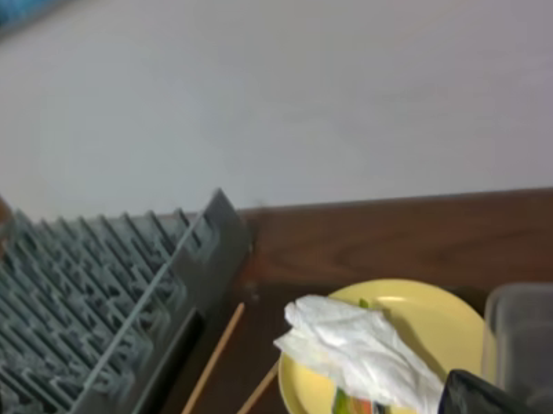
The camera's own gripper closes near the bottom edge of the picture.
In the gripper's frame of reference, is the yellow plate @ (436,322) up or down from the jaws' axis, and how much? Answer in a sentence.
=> Move 16.5 cm down.
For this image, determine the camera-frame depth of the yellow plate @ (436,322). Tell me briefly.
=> Somewhere near 41.2 cm.
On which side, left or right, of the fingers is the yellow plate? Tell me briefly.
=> Right, that's it.
